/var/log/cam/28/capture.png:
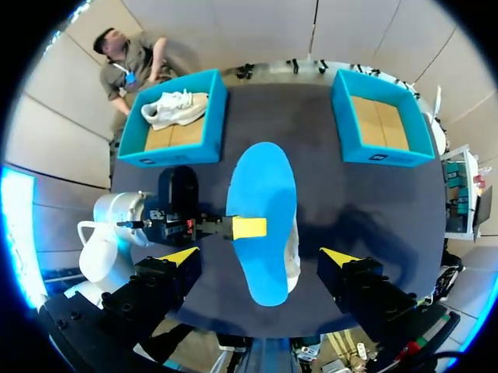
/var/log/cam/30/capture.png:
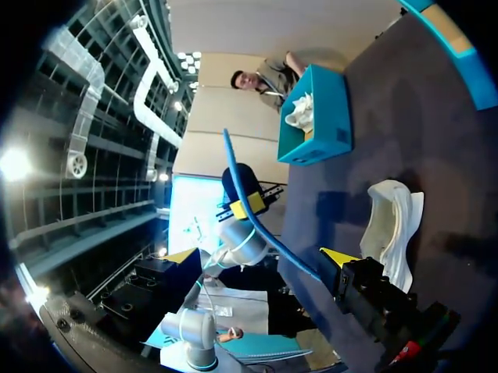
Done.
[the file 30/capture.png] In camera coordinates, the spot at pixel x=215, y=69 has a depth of 187.6 centimeters.
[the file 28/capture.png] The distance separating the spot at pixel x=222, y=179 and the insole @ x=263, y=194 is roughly 34.0 centimeters.
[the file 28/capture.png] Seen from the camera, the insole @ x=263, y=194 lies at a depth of 20.3 centimeters.
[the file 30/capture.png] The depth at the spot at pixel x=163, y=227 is 589.6 centimeters.
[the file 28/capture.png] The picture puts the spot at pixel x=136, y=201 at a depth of 21.9 centimeters.
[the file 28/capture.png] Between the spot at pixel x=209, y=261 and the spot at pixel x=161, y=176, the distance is 38.7 centimeters.
